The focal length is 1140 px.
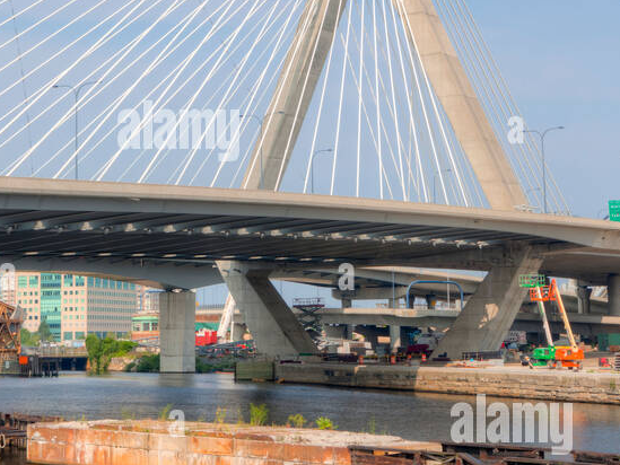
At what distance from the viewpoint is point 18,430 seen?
133 ft

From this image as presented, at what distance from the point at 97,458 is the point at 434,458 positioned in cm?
1144

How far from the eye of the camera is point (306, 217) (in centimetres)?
7021

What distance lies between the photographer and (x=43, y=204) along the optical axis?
57.9 m

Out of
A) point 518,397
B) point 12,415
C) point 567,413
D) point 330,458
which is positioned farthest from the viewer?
point 518,397

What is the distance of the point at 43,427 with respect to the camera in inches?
1511

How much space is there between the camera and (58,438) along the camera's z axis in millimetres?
37615

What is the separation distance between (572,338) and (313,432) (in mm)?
49411

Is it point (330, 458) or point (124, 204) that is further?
point (124, 204)

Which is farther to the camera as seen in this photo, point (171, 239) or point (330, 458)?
point (171, 239)

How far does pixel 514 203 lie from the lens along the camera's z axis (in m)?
78.1

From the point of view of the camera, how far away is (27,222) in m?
65.4

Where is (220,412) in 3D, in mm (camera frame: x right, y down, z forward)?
(-4625, 9252, 58937)

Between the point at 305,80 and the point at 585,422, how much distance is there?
103ft

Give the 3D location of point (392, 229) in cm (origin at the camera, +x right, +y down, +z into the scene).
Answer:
(553, -22, 7904)

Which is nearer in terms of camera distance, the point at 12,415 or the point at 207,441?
the point at 207,441

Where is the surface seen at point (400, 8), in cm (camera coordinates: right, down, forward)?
(587, -1474, 7549)

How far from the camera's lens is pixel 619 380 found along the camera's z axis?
65.7 metres

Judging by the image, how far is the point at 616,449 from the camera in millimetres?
40461

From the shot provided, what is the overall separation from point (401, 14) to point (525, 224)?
668 inches

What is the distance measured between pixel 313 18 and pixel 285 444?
4650cm

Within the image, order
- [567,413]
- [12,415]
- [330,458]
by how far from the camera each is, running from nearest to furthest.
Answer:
[330,458] < [12,415] < [567,413]

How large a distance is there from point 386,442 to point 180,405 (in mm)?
35132
